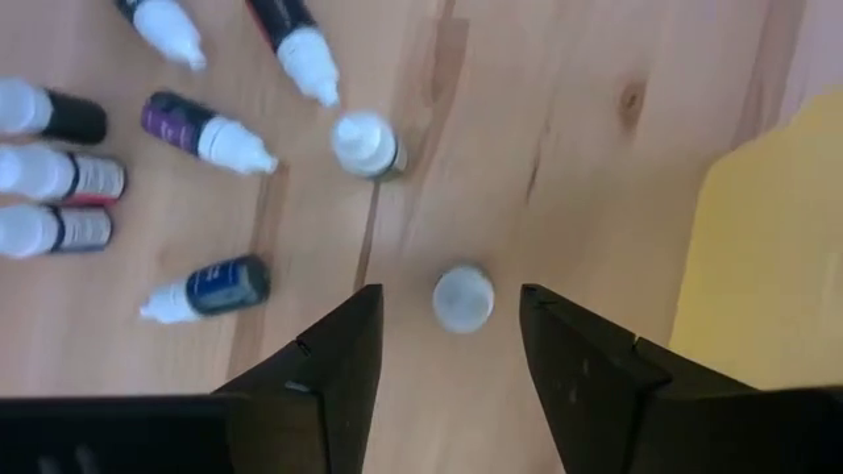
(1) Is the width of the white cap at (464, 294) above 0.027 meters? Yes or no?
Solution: No
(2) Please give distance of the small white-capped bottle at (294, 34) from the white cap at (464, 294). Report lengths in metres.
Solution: 0.102 meters
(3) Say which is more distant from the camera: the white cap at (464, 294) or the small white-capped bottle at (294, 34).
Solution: The small white-capped bottle
